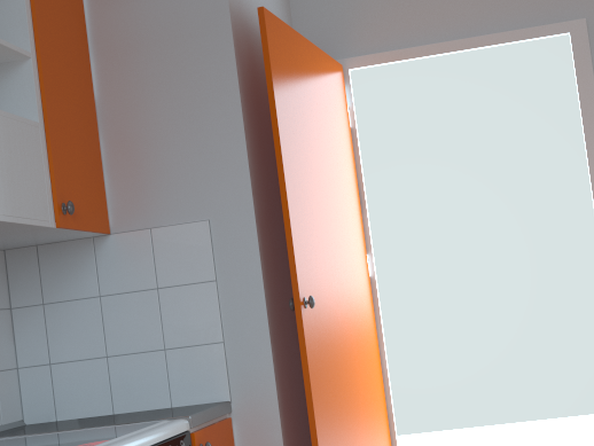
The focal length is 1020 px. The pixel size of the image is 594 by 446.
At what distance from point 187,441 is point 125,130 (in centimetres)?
104

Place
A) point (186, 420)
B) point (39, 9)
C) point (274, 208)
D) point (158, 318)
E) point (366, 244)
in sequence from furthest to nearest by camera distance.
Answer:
point (366, 244) > point (274, 208) > point (158, 318) > point (39, 9) > point (186, 420)

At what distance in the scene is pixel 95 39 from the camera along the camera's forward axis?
3.23 metres

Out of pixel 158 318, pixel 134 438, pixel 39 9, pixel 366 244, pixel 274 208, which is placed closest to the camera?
pixel 134 438

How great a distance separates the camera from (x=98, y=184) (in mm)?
3130

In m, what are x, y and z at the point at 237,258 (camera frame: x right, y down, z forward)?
(-0.18, 0.11, 3.08)

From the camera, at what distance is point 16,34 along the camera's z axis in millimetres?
2872

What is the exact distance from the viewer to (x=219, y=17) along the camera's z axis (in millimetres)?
3141

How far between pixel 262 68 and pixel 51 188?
91 centimetres

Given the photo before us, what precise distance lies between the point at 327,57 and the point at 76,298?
1.27 metres

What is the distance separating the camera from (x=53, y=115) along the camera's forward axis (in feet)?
9.53

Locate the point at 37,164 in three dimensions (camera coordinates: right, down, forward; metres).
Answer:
(-0.69, -0.16, 2.79)

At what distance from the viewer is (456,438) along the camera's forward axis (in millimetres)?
15590

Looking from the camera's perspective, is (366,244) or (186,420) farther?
(366,244)

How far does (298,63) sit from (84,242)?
0.90 m

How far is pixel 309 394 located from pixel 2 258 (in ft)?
3.47

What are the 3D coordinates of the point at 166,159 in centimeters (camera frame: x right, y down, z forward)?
(-40, -19, 315)

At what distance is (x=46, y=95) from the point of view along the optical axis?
2.88 metres

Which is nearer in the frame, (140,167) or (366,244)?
(140,167)

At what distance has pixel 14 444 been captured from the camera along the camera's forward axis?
8.43ft

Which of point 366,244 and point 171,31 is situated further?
point 366,244

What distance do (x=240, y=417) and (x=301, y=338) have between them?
1.00 feet

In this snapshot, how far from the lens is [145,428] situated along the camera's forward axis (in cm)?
251
